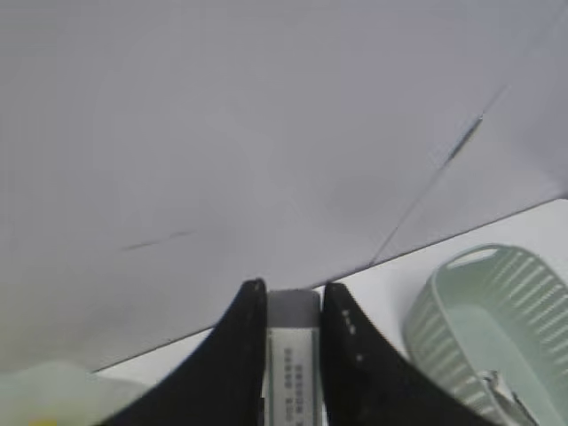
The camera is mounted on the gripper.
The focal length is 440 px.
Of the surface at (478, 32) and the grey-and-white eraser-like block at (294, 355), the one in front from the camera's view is the grey-and-white eraser-like block at (294, 355).
